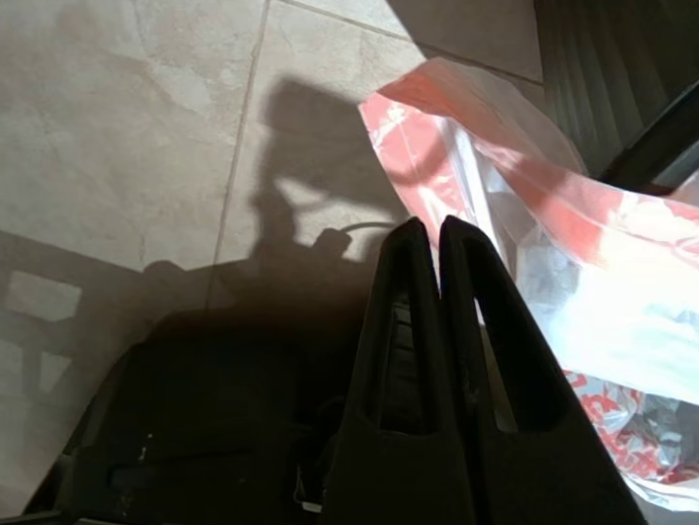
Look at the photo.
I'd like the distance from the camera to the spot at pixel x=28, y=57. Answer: Approx. 18.1 inches
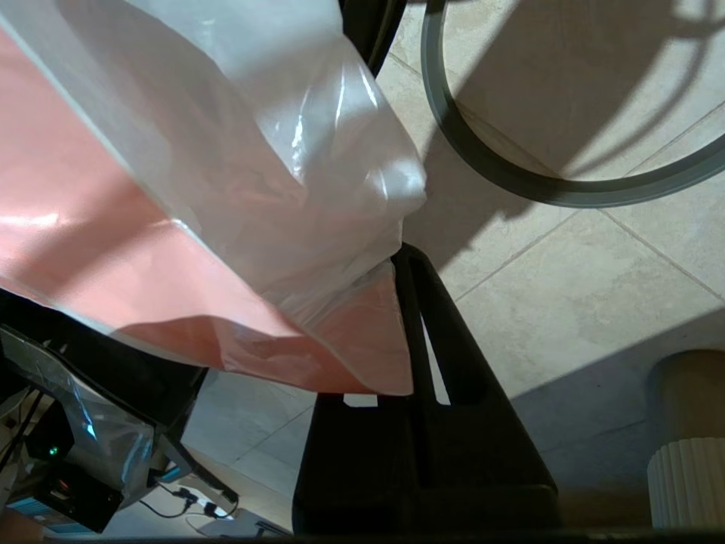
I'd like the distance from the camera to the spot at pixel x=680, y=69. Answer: Approx. 13.6 inches
